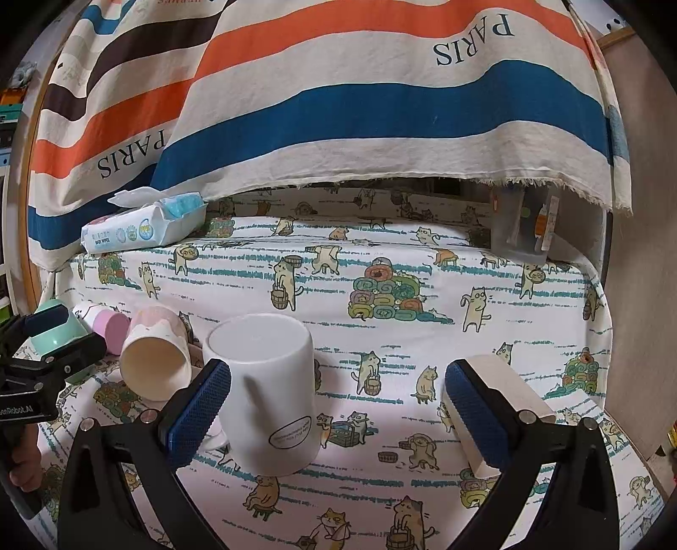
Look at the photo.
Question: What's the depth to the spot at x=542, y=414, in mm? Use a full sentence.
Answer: From the lens, the spot at x=542, y=414 is about 131 millimetres away.

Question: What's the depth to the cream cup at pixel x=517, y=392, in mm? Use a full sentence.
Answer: From the lens, the cream cup at pixel x=517, y=392 is about 166 millimetres away.

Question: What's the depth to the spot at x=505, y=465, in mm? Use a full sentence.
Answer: From the lens, the spot at x=505, y=465 is about 50 millimetres away.

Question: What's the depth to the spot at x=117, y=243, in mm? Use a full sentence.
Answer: From the lens, the spot at x=117, y=243 is about 258 millimetres away.

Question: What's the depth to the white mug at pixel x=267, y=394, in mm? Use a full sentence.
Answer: From the lens, the white mug at pixel x=267, y=394 is about 142 millimetres away.

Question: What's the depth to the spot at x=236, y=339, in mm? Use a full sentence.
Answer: From the lens, the spot at x=236, y=339 is about 159 millimetres away.

